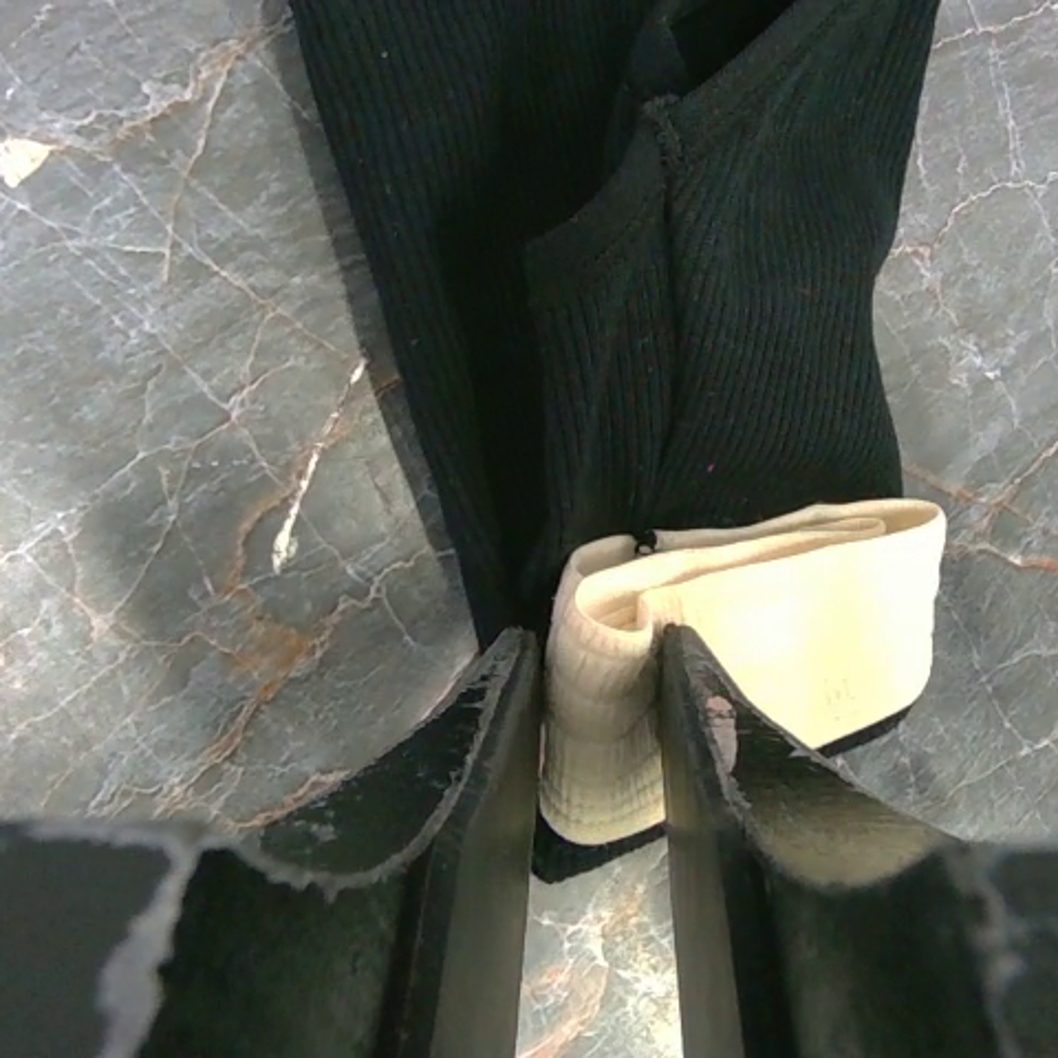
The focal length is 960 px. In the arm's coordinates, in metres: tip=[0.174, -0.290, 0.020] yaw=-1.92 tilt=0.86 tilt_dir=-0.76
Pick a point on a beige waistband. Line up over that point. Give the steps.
Beige waistband: at (785, 618)
Where the gripper would land: (597, 650)
Error right in the picture ~ 0.028 m
Error up in the picture ~ 0.005 m
Picture right, in the arm's axes = (cos(yaw), sin(yaw)) = (cos(-1.92), sin(-1.92)) = (-0.342, -0.940)
Picture up, in the arm's axes = (-sin(yaw), cos(yaw)) = (0.940, -0.342)
Move = error right * picture right + error up * picture up = 0.028 * (-0.342, -0.940) + 0.005 * (0.940, -0.342) = (-0.005, -0.028) m
Goal = tip + move = (0.174, -0.290) + (-0.005, -0.028) = (0.169, -0.318) m
Distance to move = sqrt((-0.005)**2 + (-0.028)**2) = 0.028 m
Lined up already (within 0.02 m)? 0.028 >= 0.02, so no
